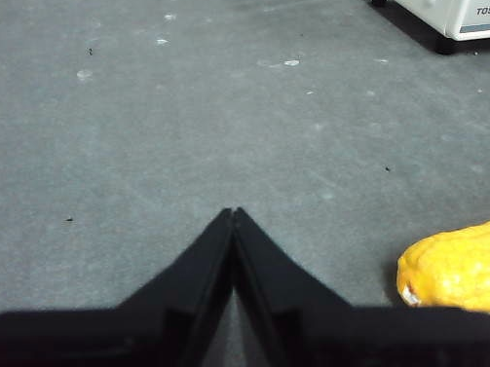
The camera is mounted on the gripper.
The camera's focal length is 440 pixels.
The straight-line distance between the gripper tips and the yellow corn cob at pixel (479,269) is 5 inches.
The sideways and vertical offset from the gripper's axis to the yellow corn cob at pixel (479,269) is 4 inches right and 2 inches down.
